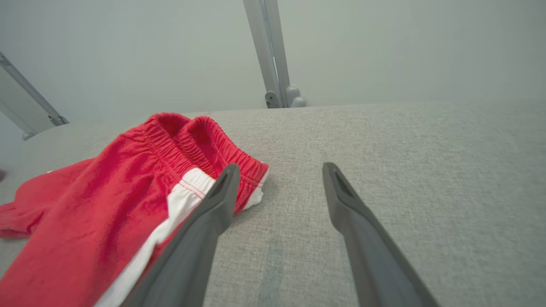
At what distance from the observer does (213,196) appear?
85 millimetres

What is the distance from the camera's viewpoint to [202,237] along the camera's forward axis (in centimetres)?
6.9

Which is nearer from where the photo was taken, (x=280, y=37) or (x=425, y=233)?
(x=425, y=233)

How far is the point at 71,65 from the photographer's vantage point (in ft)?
2.276

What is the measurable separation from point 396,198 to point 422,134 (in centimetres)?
8.8

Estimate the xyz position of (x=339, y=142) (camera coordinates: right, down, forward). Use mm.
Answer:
(68, -10, 213)

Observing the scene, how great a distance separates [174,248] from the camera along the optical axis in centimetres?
6.3

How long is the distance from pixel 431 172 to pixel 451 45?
0.454m

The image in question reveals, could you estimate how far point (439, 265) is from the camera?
11.8 cm

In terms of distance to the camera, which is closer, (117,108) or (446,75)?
(446,75)

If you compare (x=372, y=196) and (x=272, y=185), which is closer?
(x=372, y=196)

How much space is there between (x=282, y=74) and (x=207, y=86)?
233 mm

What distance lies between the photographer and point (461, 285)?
10.9cm

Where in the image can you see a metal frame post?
(269, 51)

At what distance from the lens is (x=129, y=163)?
0.158 m

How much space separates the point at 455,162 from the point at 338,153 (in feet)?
0.304

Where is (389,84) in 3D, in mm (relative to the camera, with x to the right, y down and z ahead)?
(297, -172, 530)

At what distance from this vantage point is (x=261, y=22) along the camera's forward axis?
1.620 ft
